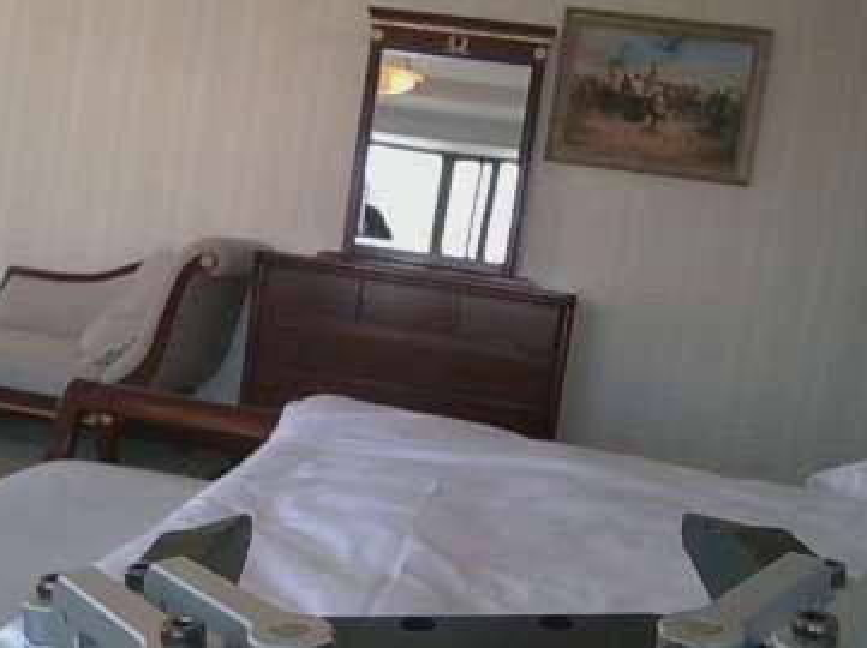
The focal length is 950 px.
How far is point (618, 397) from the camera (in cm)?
376.9
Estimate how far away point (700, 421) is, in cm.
373.5
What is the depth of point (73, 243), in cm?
399.9
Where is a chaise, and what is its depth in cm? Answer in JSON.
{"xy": [150, 322], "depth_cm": 321.5}
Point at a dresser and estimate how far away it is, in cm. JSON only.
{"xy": [464, 346], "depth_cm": 334.2}
